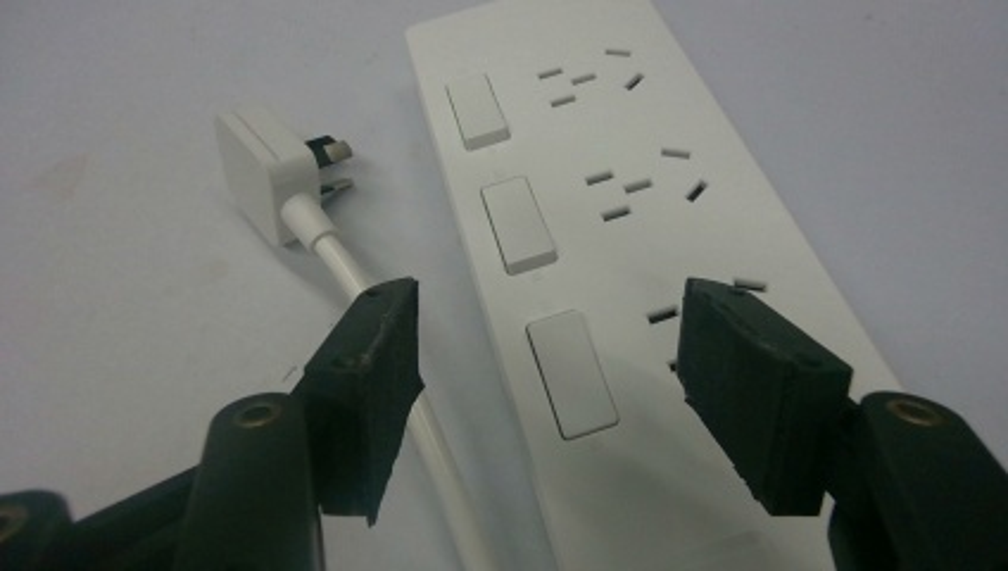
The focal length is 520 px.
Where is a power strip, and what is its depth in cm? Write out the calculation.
Pixel: (614, 196)
Endpoints: (490, 335), (808, 242)
Apparent span = √((808 - 490)² + (335 - 242)²) = 331 px
Real span ≈ 8.4 cm
Distance = focal length · real span / apparent span = 520 · 8.4 / 331 = 13.2 cm
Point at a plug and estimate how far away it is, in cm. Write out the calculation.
Pixel: (279, 167)
Endpoints: (230, 111), (317, 203)
Apparent span = √((317 - 230)² + (203 - 111)²) = 127 px
Real span ≈ 3.8 cm
Distance = focal length · real span / apparent span = 520 · 3.8 / 127 = 15.6 cm
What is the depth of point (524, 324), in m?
0.129
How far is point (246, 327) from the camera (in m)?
0.164
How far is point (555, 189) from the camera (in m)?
0.146
